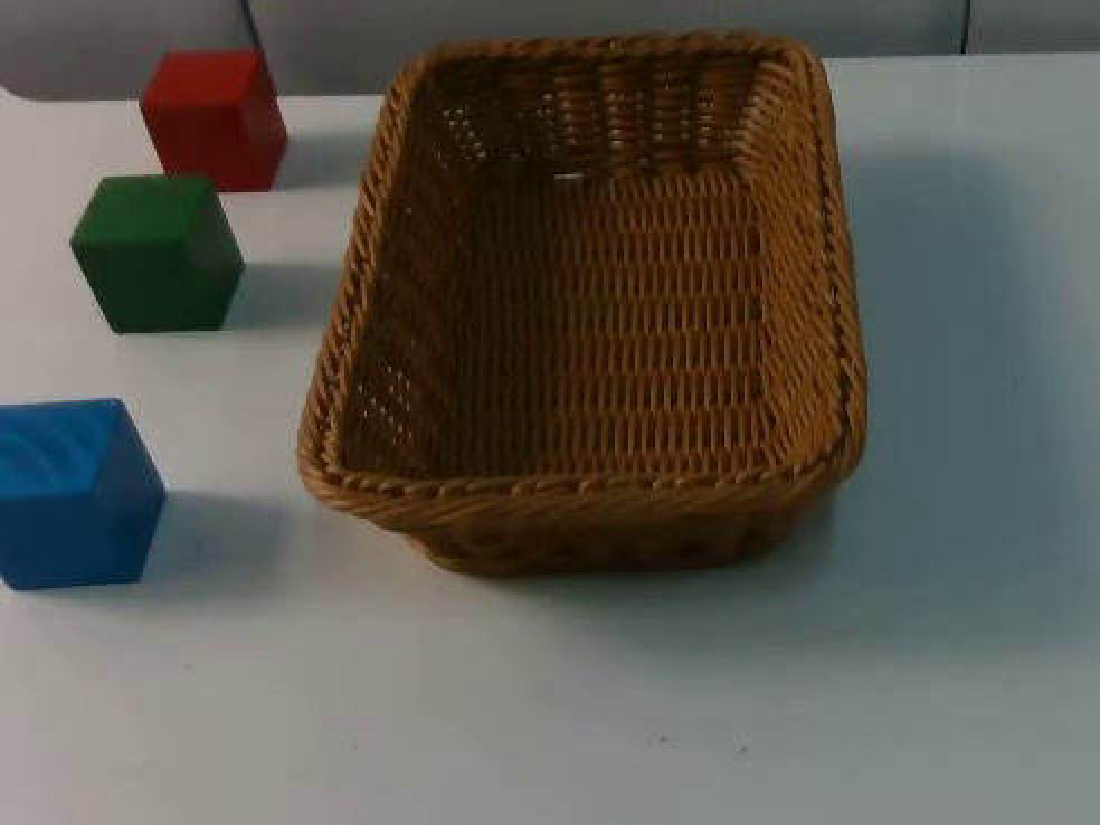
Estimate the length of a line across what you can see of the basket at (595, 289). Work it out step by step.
Physical span ~ 19.7 cm
Edges: (330, 314), (858, 295)
Span in pixels = sqrt((858 - 330)**2 + (314 - 295)**2) = 528 px
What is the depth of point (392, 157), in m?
0.578
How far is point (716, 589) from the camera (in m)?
0.506
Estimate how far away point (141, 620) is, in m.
0.509
